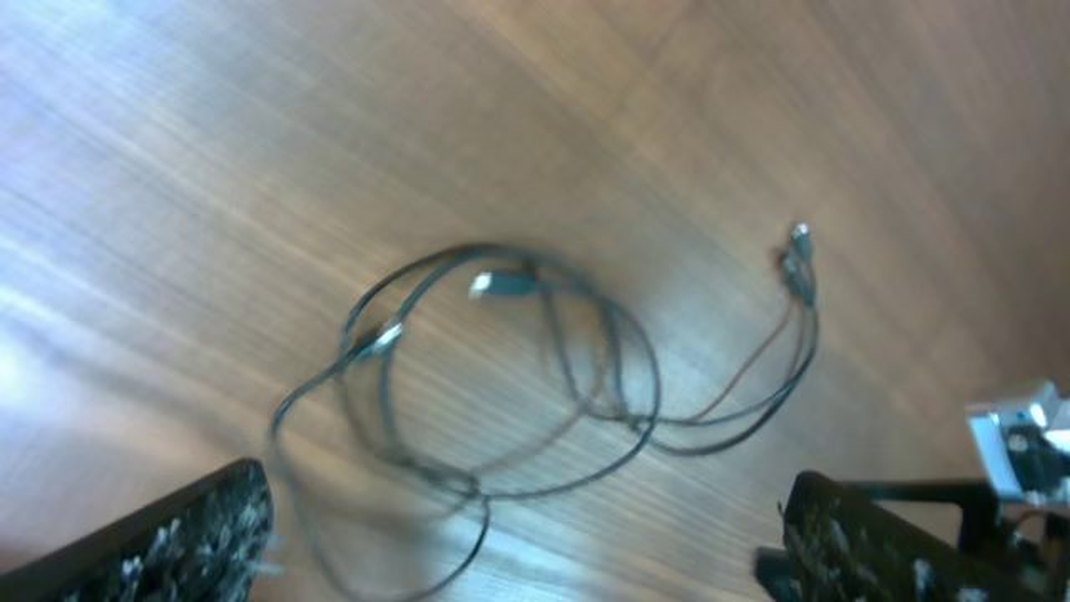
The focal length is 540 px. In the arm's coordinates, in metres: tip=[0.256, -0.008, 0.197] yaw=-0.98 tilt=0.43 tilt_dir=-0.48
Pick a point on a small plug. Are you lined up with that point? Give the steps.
Small plug: pixel (504, 283)
Going straight down, the gripper lands at: (385, 270)
Offset right in the picture ~ 0.067 m
Offset up in the picture ~ -0.012 m
Picture right, in the arm's axes = (cos(yaw), sin(yaw)) = (cos(-0.98), sin(-0.98)) = (0.557, -0.830)
Picture up, in the arm's axes = (-sin(yaw), cos(yaw)) = (0.830, 0.557)
Move = offset right * picture right + offset up * picture up = 0.067 * (0.557, -0.830) + (-0.012) * (0.830, 0.557) = (0.027, -0.062) m
Target = tip + move = (0.256, -0.008) + (0.027, -0.062) = (0.283, -0.070) m
Length of the move = sqrt(0.027**2 + (-0.062)**2) = 0.068 m
Lined up (within 0.02 m)? 0.068 >= 0.02, so no
